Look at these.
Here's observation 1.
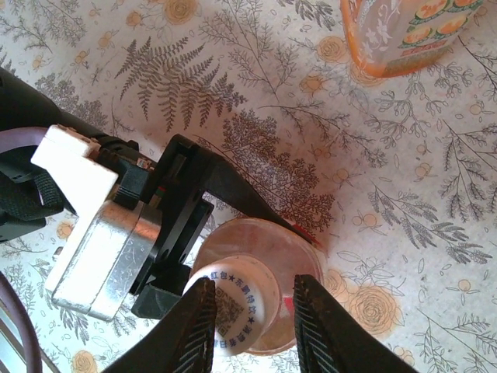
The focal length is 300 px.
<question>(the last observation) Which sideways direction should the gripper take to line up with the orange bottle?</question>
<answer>Right.</answer>
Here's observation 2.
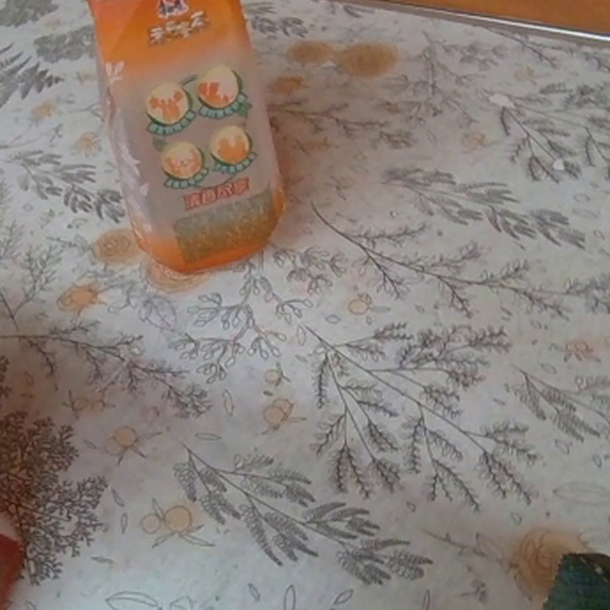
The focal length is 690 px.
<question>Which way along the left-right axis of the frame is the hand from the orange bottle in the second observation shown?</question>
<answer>Right.</answer>
